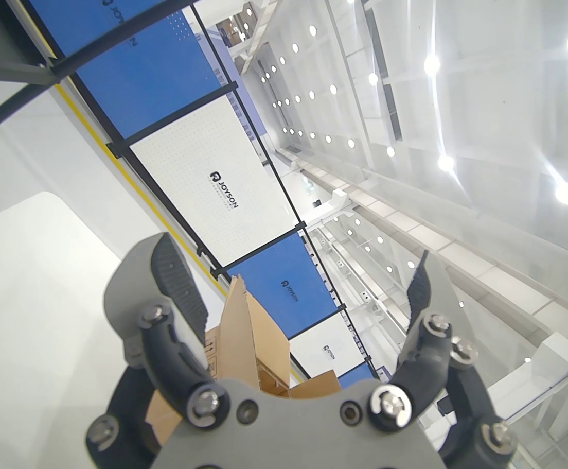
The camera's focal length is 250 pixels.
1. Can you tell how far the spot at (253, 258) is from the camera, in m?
2.86
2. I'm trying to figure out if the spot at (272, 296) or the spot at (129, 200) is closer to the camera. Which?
spot at (129, 200)
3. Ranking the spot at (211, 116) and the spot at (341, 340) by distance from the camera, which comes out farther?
spot at (341, 340)
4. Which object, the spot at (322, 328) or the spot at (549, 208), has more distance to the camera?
spot at (549, 208)
